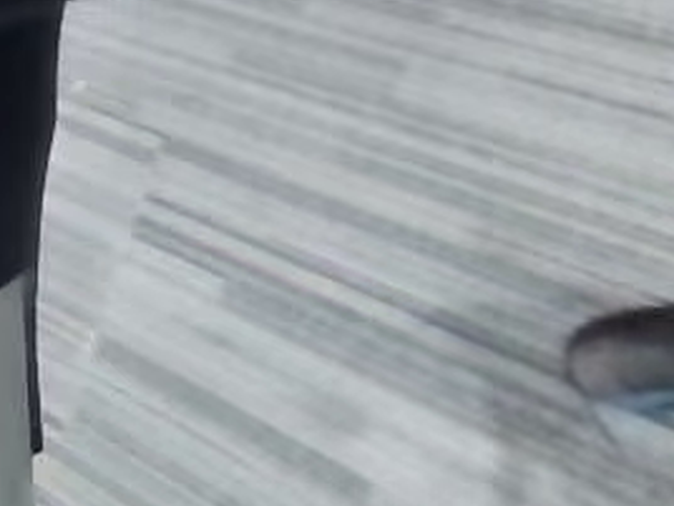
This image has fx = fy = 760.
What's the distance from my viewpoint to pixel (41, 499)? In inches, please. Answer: 29.0 in
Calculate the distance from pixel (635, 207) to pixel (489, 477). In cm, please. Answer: 22.3 cm
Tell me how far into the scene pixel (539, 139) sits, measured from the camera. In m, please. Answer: 0.612 m
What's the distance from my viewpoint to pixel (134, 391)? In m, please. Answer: 0.705 m
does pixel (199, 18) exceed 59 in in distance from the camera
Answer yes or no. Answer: no
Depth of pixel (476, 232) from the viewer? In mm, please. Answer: 625 mm
